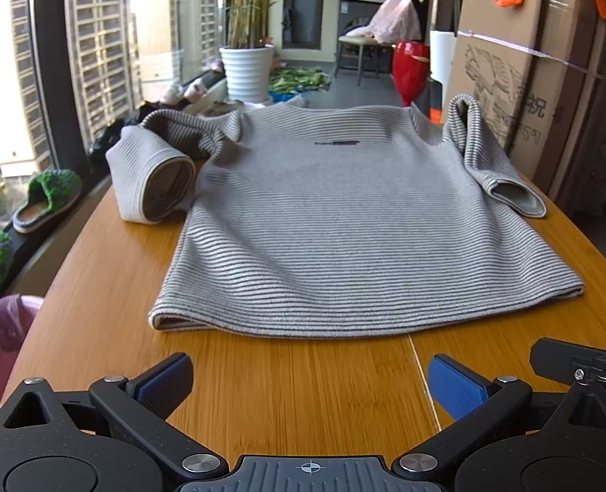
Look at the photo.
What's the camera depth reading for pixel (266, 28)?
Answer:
204.4 cm
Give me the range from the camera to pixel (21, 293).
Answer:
67.3 cm
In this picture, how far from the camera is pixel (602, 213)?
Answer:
139.4 cm
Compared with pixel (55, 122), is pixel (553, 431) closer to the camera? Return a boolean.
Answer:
True
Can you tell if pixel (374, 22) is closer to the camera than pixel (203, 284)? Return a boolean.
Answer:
False
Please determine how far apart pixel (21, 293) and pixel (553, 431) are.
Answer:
94.3 cm
